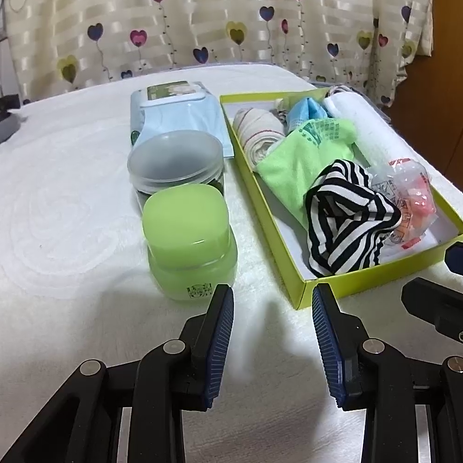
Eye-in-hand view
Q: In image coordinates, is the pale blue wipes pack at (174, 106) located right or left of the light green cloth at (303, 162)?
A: left
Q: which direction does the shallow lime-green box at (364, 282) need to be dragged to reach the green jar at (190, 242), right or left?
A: left
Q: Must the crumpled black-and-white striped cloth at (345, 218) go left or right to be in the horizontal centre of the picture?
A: left
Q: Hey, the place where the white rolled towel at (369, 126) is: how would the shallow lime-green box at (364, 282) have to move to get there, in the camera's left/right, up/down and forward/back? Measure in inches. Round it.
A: right by 1 inch, up by 5 inches, forward by 2 inches
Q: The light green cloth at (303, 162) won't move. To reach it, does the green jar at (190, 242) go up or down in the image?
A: up
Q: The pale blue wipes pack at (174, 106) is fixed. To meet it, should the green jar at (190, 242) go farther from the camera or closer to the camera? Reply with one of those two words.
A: farther
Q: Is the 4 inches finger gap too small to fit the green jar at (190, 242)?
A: no
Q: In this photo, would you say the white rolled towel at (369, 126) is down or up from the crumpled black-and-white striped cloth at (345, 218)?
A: up
